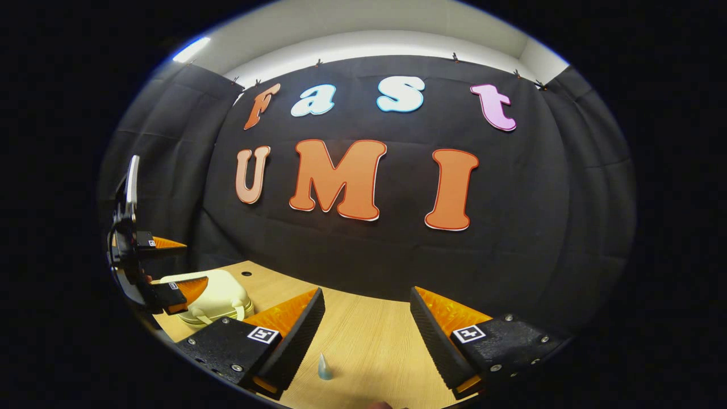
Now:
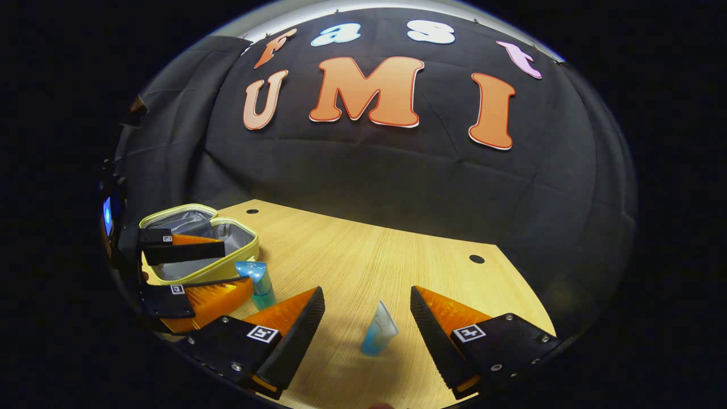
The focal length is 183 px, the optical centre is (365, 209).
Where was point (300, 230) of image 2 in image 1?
[286, 297]
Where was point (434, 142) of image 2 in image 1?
[393, 230]
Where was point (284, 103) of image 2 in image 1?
[269, 182]
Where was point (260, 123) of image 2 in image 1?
[250, 199]
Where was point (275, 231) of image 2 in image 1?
[265, 294]
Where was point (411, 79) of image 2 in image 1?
[373, 169]
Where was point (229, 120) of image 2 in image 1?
[223, 184]
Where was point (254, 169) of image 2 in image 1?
[247, 238]
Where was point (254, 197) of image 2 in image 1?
[248, 259]
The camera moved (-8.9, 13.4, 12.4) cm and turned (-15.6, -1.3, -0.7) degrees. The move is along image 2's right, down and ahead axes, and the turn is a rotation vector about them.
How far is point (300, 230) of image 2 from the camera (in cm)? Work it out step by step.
Same point in image 1: (286, 297)
Lens distortion: too large to triangulate
Depth by eye ≈ 54.2 cm
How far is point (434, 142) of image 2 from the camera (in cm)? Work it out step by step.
Same point in image 1: (393, 230)
Lens distortion: too large to triangulate
Depth by eye ≈ 45.5 cm
